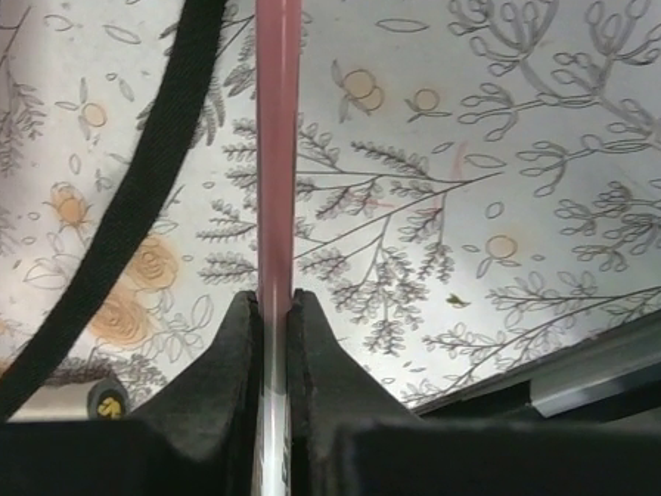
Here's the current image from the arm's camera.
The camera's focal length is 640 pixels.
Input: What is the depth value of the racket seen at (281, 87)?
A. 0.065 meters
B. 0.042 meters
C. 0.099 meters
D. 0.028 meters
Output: C
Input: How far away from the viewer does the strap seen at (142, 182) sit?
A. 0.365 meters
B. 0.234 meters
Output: B
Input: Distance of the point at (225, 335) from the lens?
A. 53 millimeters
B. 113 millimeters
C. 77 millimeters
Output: B
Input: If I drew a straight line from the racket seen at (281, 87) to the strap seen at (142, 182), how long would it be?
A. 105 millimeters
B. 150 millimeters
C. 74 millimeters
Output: B
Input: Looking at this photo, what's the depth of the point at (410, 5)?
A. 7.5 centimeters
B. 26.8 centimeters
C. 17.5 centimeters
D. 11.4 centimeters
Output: C
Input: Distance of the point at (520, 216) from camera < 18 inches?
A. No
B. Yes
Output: B
